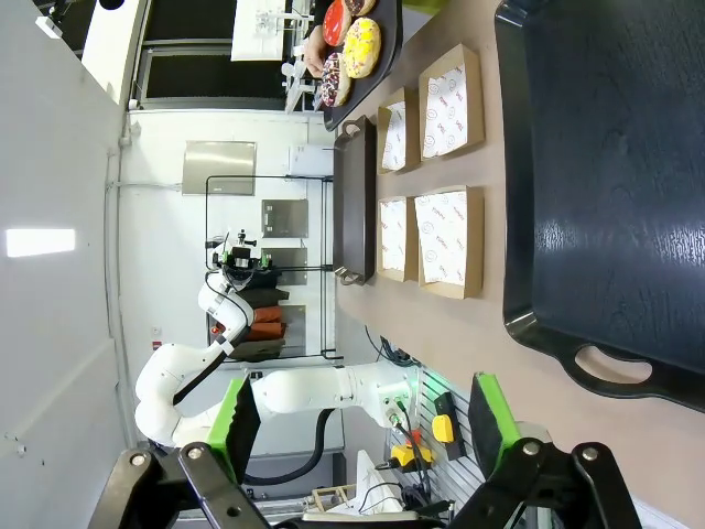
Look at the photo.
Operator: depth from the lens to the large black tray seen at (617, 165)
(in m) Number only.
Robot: 0.281
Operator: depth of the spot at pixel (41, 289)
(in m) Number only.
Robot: 2.083
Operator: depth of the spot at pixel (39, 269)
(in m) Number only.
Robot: 2.063
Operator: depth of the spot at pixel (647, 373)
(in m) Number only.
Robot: 0.251
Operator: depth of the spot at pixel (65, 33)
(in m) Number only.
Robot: 2.879
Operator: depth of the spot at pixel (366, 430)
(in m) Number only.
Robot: 3.630
